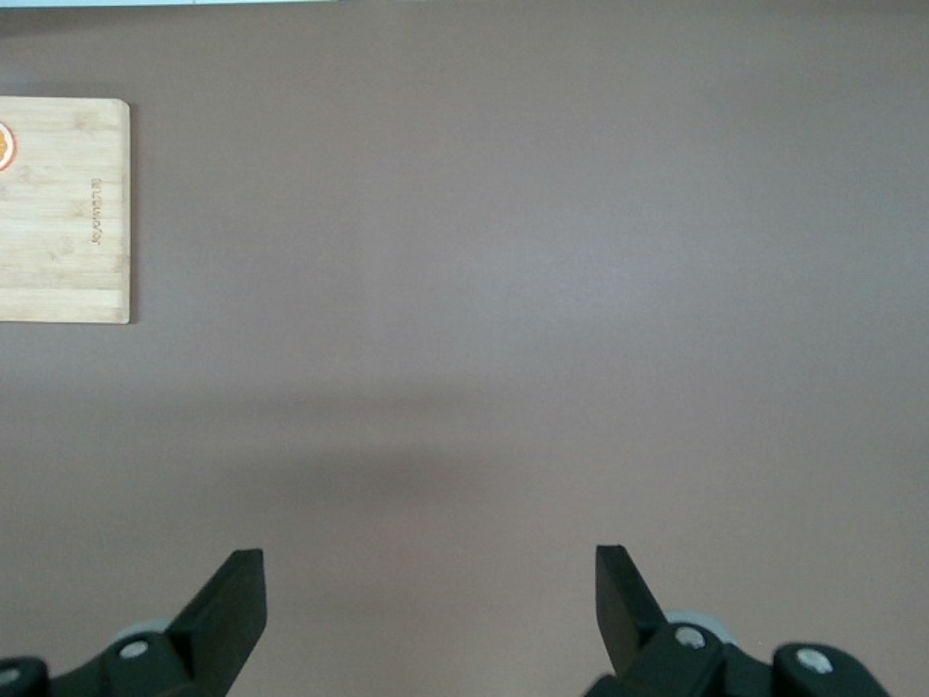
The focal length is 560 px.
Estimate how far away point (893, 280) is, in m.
0.59
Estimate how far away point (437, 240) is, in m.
0.60
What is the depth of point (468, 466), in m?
0.61
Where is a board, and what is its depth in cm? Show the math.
Position in the image: (66, 265)
Edge pixels: (65, 99), (65, 321)
Span in pixels = 321 - 99 = 222 px
Actual span ≈ 23.7 cm
Distance = focal length * actual span / span in pixels = 560 * 23.7 / 222 = 59.8 cm
